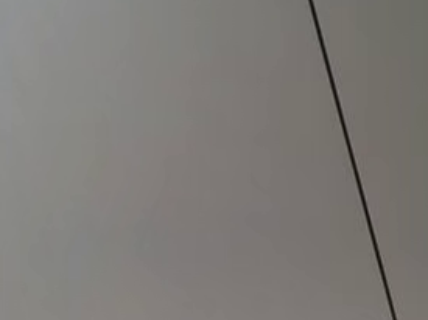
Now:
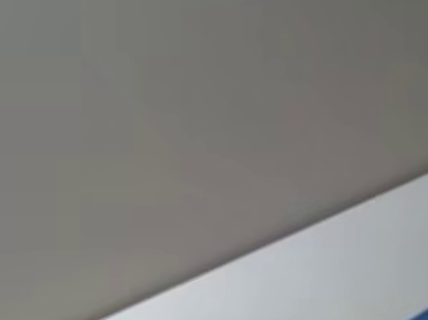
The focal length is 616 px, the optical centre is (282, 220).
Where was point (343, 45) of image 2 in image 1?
[247, 291]
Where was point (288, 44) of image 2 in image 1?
[189, 297]
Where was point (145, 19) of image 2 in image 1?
[33, 292]
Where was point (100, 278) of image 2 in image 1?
out of view
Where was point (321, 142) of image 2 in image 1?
out of view
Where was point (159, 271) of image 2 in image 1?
out of view
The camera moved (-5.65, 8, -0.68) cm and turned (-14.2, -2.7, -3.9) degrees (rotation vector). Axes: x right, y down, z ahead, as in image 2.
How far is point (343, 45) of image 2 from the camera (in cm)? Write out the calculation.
In image 1: (247, 291)
Lens distortion: small
Corrected for the turn = (247, 291) rotated by (14.2, 2.7, 3.9) degrees = (277, 136)
Parallax in y = 136 - 45 = 91 px
Pixels from centre = 136 - 220 = -84 px
Depth = (focal length · move down - pixels from centre · move ahead) / parallax = (616 · 8 - (-84) · (-0.68)) / 91 = (4928 - 57.12) / 91 = 4870.88 / 91 = 53.5 cm
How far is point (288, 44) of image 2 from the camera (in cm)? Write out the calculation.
In image 1: (189, 297)
Lens distortion: small
Corrected for the turn = (189, 297) rotated by (14.2, 2.7, 3.9) degrees = (219, 138)
Parallax in y = 138 - 44 = 94 px
Pixels from centre = 138 - 220 = -82 px
Depth = (focal length · move down - pixels from centre · move ahead) / parallax = (616 · 8 - (-82) · (-0.68)) / 94 = (4928 - 55.76) / 94 = 4872.24 / 94 = 51.8 cm
